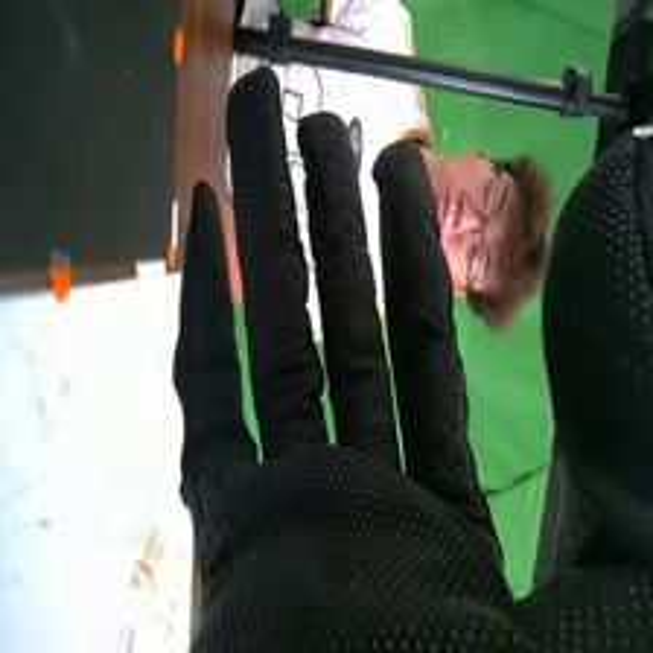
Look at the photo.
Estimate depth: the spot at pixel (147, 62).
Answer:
That's 26.7 cm.
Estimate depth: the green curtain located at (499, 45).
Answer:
That's 101.8 cm.
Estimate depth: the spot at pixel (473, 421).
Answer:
That's 112.7 cm.
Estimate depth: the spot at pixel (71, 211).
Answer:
That's 20.7 cm.
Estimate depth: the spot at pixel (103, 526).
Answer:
That's 25.7 cm.
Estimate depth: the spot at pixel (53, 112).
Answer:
That's 19.0 cm.
